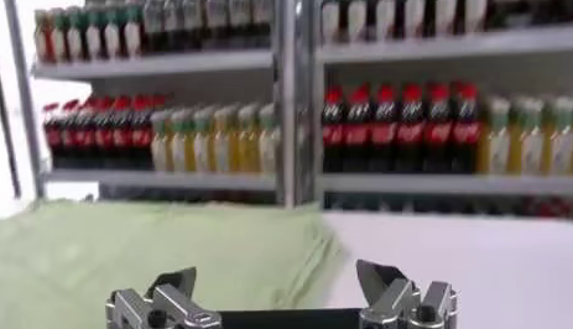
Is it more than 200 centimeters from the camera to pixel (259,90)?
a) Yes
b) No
b
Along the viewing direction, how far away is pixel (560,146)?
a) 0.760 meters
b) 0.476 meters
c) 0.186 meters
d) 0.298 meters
a
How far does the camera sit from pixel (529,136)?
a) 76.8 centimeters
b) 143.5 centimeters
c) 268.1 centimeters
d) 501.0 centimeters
a
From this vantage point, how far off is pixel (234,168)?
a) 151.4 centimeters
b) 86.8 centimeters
b
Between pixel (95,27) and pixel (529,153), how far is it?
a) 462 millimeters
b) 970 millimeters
b
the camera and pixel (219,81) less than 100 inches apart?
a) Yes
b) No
a
